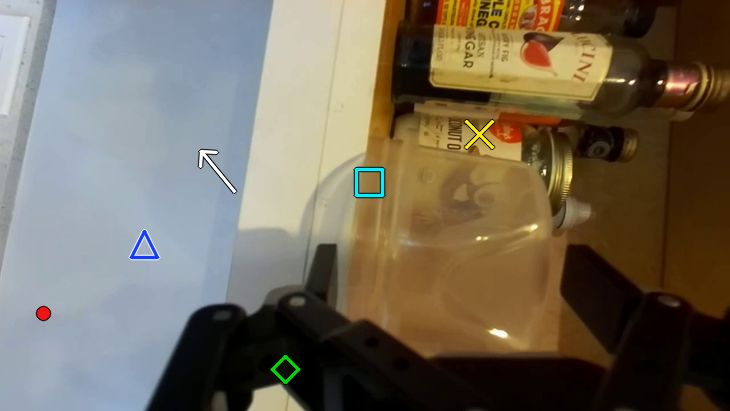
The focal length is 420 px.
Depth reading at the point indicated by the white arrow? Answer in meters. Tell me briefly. The camera is 0.499 meters from the point indicated by the white arrow.
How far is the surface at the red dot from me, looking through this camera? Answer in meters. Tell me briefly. About 0.489 meters.
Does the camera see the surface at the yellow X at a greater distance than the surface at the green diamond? yes
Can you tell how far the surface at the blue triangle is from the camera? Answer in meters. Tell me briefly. The depth is 0.491 meters.
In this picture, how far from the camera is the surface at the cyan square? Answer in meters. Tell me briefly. The surface at the cyan square sits about 0.174 meters away.
